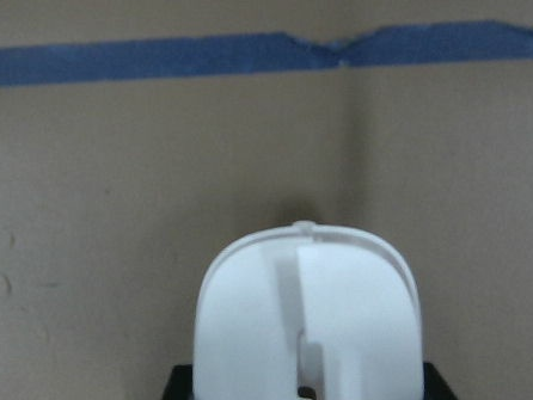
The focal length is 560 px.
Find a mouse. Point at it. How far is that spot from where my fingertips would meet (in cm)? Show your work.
Where the fingertips would meet: pixel (301, 391), depth ≈ 16.0 cm
Mouse: pixel (306, 348), depth ≈ 14.0 cm
Ahead = object depth − fingertip depth = 14.0 − 16.0 = -2.0 cm
Right of the fingertips ≈ 0.0 cm
Down from the fingertips ≈ -1.8 cm
Distance = √(ahead² + right² + down²) = √((-2.0)² + 0.0² + (-1.8)²) = 2.7 cm
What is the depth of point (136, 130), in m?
0.149
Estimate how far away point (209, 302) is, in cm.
14.2
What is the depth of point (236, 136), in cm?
14.9
